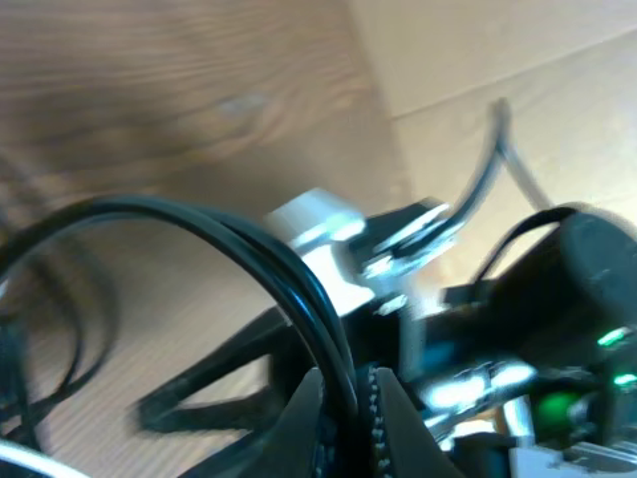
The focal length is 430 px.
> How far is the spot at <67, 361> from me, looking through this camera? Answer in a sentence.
From where the picture was taken, the spot at <67, 361> is about 243 millimeters away.
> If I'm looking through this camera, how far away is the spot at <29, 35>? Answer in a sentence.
The spot at <29, 35> lies at roughly 266 millimeters from the camera.
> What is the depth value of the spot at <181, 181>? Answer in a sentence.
The camera's distance to the spot at <181, 181> comes out to 346 millimeters.
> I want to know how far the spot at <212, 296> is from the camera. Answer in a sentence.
The spot at <212, 296> is at a depth of 349 millimeters.
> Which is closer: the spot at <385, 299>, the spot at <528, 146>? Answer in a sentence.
Checking the spot at <385, 299> against the spot at <528, 146>, the one with less depth is the spot at <385, 299>.
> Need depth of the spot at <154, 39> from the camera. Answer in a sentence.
The picture puts the spot at <154, 39> at a depth of 354 millimeters.
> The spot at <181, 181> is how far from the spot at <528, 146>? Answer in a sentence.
As the crow flies, the spot at <528, 146> to the spot at <181, 181> is 716 millimeters.
